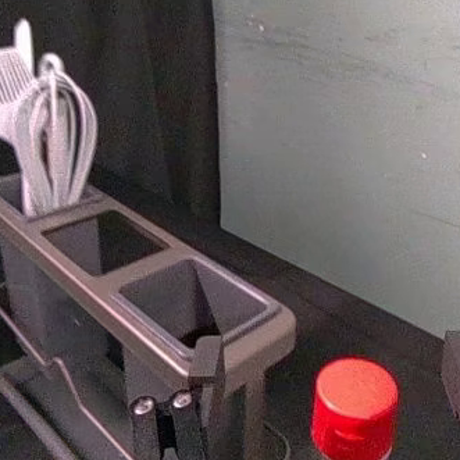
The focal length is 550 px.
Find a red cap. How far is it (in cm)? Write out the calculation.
Position in the image: (353, 412)
Edge pixels: (313, 407), (398, 414)
Apparent size = sqrt((398 - 313)^2 + (414 - 407)^2) = 85 px
True size: about 2.9 cm
Distance from the camera = focal length * true size / apparent size = 550 * 2.9 / 85 = 18.8 cm
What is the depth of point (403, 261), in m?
0.870
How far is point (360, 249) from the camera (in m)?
0.921
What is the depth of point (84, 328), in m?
0.360
